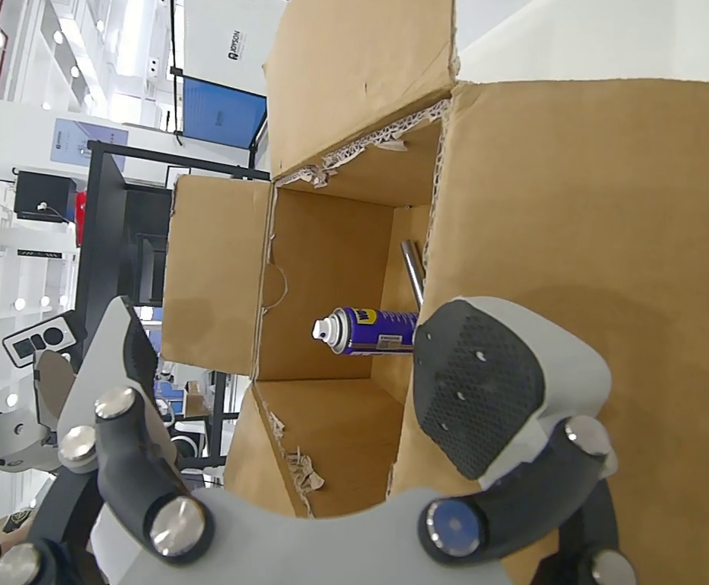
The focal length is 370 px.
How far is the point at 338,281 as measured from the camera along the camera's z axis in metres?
0.47

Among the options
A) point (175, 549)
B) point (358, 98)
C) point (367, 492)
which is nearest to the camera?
point (175, 549)

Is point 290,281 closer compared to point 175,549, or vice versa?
point 175,549

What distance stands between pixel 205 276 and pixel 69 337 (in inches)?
5.95

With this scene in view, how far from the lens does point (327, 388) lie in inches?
17.91

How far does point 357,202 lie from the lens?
45.5cm

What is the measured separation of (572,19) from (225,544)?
14.11 inches

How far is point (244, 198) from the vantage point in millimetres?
416

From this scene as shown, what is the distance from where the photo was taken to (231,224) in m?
0.42

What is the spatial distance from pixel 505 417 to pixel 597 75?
267 millimetres

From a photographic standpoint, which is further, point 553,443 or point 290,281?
point 290,281

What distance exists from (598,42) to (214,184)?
1.260 feet

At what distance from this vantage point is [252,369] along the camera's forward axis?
1.469ft

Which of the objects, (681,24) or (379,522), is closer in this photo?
(379,522)

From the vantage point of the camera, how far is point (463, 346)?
3.76 inches

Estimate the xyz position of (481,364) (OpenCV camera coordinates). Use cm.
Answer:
(2.9, 1.8, 9.1)

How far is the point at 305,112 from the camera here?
0.26 meters

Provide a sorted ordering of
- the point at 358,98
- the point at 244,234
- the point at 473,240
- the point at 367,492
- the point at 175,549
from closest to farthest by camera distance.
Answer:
the point at 175,549 < the point at 473,240 < the point at 358,98 < the point at 367,492 < the point at 244,234

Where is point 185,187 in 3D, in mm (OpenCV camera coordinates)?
(-206, -120, 426)

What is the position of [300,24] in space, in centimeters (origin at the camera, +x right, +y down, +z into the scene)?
(-3.9, -18.9, 24.5)

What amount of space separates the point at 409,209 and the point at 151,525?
0.42 meters

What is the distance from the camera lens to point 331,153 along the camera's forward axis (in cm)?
23.5

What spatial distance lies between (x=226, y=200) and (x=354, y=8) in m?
0.29
